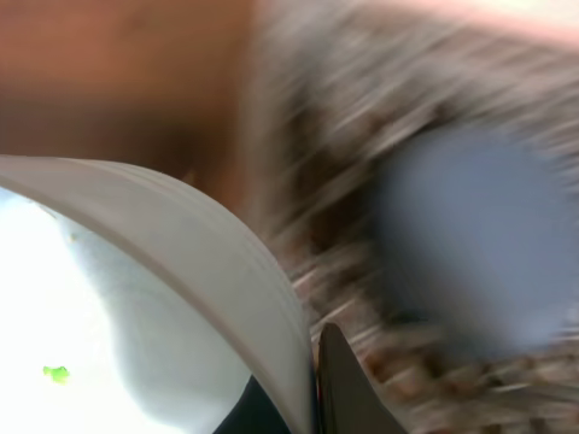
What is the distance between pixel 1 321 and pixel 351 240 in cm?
25.9

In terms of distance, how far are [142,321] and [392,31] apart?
39.0 cm

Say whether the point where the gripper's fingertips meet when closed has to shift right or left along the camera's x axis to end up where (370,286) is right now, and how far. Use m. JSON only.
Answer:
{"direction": "right", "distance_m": 0.065}

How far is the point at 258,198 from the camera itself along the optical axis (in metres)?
0.335

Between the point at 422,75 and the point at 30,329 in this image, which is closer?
the point at 30,329

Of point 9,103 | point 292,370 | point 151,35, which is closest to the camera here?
point 292,370

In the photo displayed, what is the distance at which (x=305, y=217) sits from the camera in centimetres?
34.1

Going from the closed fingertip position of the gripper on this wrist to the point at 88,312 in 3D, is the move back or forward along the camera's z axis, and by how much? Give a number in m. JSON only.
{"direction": "forward", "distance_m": 0.039}

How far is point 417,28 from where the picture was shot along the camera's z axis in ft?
1.359

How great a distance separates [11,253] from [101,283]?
27 millimetres

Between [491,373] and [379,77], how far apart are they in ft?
0.990

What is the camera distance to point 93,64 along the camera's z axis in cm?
32.7

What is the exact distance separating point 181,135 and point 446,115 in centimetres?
26.3

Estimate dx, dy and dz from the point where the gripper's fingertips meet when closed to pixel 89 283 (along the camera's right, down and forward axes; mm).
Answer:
(-71, -12, 37)

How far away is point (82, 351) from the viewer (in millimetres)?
134

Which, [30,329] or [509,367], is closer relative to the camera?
[30,329]

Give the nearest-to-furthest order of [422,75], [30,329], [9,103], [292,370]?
[292,370]
[30,329]
[9,103]
[422,75]

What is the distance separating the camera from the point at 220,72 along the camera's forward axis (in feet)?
1.163

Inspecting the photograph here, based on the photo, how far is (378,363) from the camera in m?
0.327

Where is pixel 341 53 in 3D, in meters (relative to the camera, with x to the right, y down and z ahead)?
(0.053, -0.163, 0.387)

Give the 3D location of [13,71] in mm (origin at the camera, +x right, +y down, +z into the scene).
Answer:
(-211, -112, 310)

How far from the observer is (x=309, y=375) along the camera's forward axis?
0.228 ft

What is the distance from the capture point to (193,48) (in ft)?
1.159

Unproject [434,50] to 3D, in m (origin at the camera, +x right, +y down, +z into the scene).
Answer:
(0.157, -0.181, 0.412)

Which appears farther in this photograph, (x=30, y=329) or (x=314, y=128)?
(x=314, y=128)

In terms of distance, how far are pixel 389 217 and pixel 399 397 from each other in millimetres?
153

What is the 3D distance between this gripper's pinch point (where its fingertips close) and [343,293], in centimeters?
24.1
